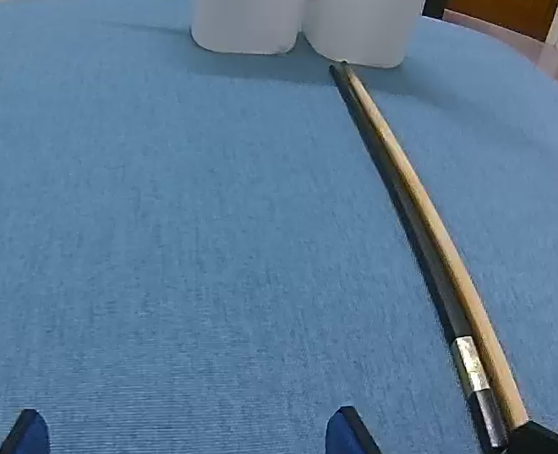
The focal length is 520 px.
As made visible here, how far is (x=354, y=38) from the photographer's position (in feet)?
1.004

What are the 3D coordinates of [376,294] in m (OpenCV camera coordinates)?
(0.034, 0.022, 0.174)

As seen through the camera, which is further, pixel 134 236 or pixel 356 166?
pixel 356 166

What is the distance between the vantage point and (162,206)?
0.186 m

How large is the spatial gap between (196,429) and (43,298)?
6.3 cm

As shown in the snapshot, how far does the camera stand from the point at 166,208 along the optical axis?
0.186m

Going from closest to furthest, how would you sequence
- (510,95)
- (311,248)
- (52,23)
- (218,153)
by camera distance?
1. (311,248)
2. (218,153)
3. (52,23)
4. (510,95)

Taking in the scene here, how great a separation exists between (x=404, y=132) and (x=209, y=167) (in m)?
0.112

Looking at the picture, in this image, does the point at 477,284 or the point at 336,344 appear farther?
the point at 477,284

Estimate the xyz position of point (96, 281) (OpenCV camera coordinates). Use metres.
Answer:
(-0.057, 0.017, 0.154)

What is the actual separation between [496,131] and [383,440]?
0.738 ft

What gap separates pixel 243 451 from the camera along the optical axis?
4.85 inches

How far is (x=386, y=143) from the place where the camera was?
0.239 meters

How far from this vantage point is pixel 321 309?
164mm

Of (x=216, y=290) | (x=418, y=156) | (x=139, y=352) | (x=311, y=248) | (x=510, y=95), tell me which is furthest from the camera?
(x=510, y=95)

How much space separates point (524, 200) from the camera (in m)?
0.242

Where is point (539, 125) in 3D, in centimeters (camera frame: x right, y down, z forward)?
(18.2, -7.2, 32.1)

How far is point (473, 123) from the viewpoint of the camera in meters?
0.293

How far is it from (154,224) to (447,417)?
116 millimetres

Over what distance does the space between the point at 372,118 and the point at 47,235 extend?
16.5cm

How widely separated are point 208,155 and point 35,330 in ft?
0.352

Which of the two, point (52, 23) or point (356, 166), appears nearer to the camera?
point (356, 166)

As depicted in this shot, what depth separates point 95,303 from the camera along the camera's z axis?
0.486 feet
